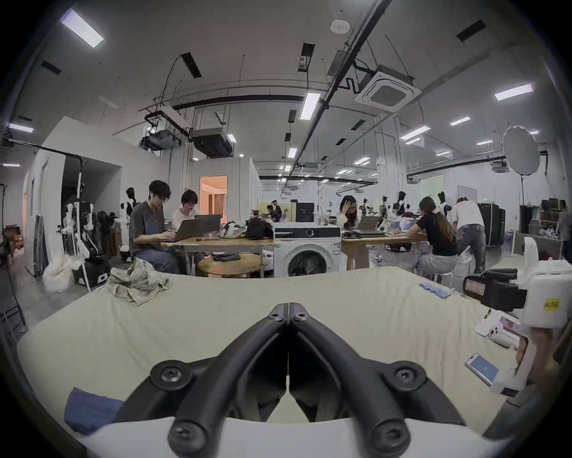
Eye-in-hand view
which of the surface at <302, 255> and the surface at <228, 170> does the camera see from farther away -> The surface at <228, 170>.
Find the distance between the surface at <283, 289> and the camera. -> Around 0.85 m.
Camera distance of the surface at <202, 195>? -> Around 5.94 m.
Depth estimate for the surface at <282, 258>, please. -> Around 1.40 m.
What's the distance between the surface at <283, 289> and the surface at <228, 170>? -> Around 6.02 m.
